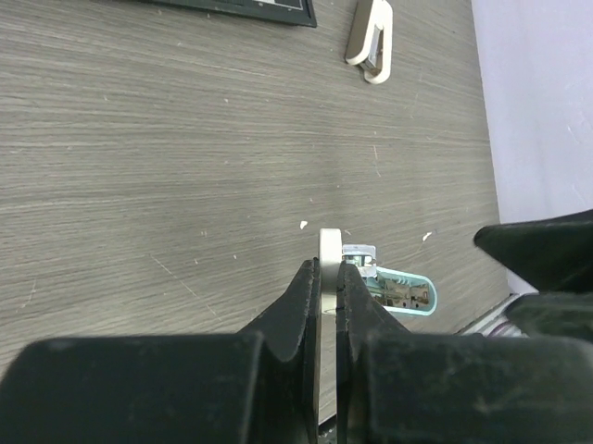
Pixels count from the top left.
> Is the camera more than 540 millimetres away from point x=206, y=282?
No
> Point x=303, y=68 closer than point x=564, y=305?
No
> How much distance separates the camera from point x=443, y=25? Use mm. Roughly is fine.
638 millimetres
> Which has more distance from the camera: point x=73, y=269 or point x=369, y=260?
Point x=73, y=269
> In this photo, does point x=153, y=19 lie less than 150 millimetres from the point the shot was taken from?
No
